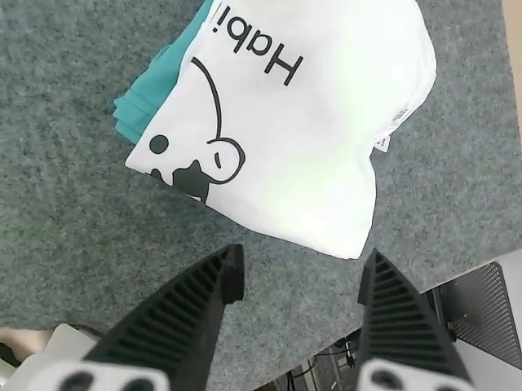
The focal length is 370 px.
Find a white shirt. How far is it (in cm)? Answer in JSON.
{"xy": [310, 122], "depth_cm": 21.8}
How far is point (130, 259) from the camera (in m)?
0.246
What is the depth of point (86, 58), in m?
0.243
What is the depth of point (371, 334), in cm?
8.8
